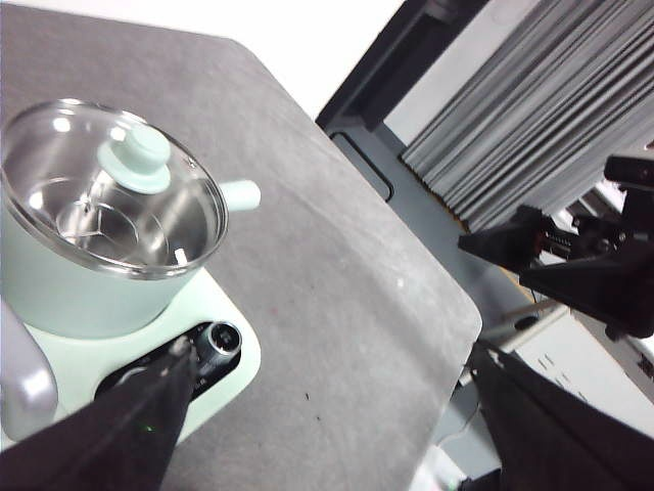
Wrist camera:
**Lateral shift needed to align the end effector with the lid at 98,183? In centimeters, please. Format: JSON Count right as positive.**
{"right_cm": -15.6}

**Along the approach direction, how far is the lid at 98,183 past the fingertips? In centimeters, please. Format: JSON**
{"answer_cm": 19.5}

